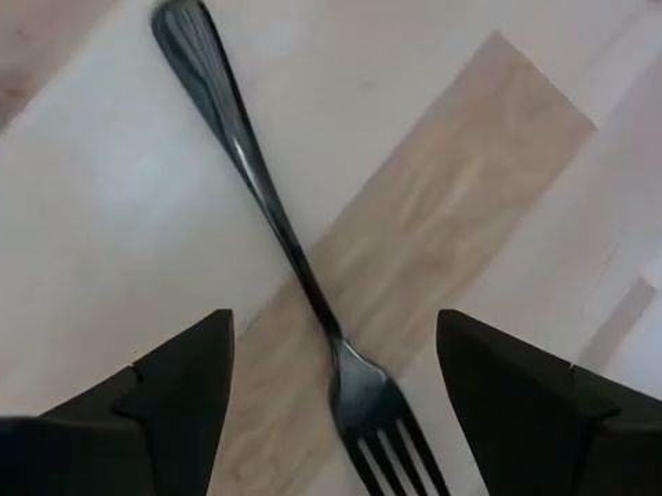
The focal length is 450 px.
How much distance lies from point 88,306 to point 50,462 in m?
0.096

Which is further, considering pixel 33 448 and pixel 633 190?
pixel 633 190

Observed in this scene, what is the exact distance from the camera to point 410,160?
0.140 metres

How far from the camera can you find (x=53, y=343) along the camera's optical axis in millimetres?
120

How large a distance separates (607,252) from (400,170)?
75mm

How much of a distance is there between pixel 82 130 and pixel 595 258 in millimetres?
164

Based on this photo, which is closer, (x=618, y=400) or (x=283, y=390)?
(x=618, y=400)

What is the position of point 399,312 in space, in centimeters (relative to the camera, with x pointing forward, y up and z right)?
(13.9, -2.0, 2.0)

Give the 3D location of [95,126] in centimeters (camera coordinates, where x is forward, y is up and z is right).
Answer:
(12.2, 3.5, -6.7)

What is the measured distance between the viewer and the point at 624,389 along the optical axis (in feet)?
0.230

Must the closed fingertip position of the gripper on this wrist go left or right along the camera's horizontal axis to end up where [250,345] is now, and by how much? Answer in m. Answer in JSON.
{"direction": "left", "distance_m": 0.025}

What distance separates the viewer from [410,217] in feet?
0.459

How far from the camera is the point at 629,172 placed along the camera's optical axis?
15.4 cm

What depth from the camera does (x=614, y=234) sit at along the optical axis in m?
0.153

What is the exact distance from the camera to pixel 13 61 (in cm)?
11.8

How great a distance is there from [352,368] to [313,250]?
0.038 metres

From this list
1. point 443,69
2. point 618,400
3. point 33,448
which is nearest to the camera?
point 33,448

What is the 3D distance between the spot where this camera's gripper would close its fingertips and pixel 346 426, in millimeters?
42

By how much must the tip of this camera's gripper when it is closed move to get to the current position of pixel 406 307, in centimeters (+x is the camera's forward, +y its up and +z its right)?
(3.0, 0.2, 2.2)

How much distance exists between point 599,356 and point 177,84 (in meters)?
0.158

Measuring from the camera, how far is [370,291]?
0.138m

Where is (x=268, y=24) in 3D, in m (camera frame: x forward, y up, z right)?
(0.131, 0.066, -0.019)

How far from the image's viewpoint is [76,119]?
0.121 meters

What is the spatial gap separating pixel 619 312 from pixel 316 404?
0.104m

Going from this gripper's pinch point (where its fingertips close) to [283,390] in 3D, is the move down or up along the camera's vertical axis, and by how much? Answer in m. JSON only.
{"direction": "down", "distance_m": 0.023}

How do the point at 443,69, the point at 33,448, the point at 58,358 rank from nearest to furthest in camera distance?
the point at 33,448 < the point at 58,358 < the point at 443,69
